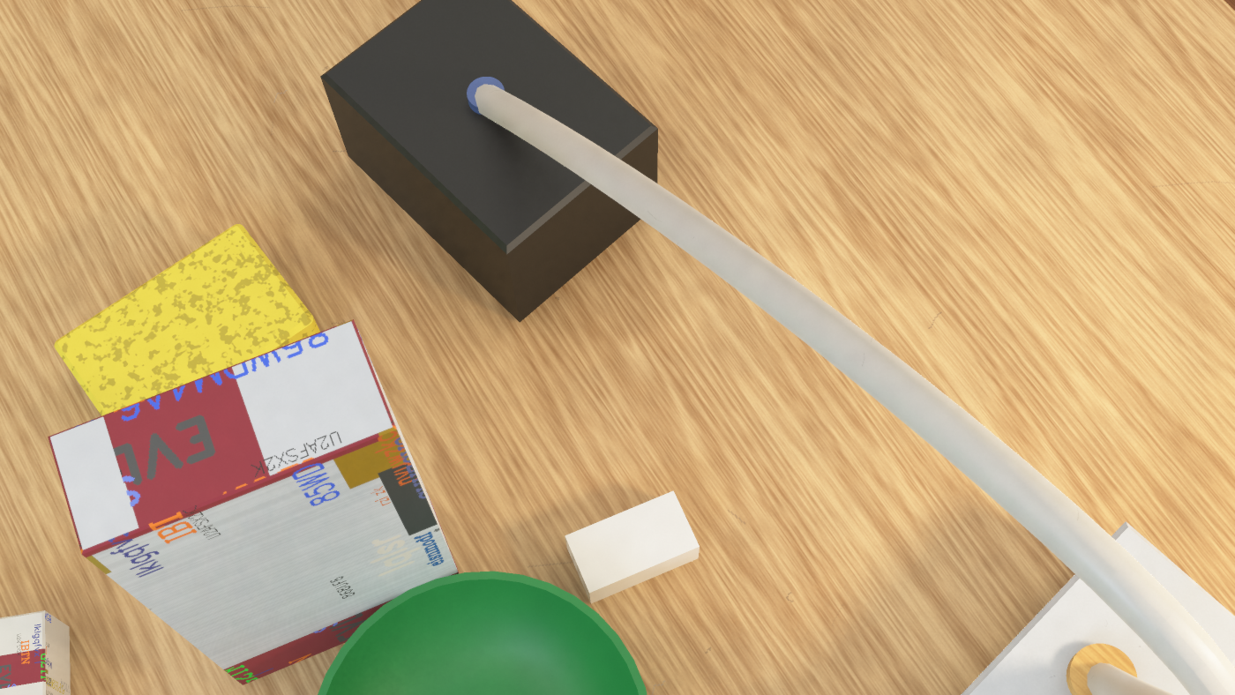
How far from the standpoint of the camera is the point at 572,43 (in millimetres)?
694

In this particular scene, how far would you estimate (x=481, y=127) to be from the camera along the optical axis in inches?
23.58

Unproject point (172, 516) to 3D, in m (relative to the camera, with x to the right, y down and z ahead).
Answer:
(-0.123, 0.047, 0.416)

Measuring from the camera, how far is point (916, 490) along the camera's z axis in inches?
23.75

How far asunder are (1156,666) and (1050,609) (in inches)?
1.57

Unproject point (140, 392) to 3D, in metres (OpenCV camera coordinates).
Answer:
(-0.188, 0.018, 0.593)

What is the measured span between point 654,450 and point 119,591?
0.22 m

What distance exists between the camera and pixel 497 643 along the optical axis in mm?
573

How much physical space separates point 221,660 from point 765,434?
229mm

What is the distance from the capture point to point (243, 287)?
2.005ft

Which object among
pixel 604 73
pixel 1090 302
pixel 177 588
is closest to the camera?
pixel 177 588

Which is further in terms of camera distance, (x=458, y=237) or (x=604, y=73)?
(x=604, y=73)

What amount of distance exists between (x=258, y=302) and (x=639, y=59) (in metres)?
0.21

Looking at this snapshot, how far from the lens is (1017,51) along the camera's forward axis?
687mm

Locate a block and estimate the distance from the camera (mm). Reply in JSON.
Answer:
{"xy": [632, 547], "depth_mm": 579}

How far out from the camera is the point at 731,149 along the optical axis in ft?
2.20

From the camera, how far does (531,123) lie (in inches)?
21.74

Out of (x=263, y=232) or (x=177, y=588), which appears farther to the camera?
(x=263, y=232)
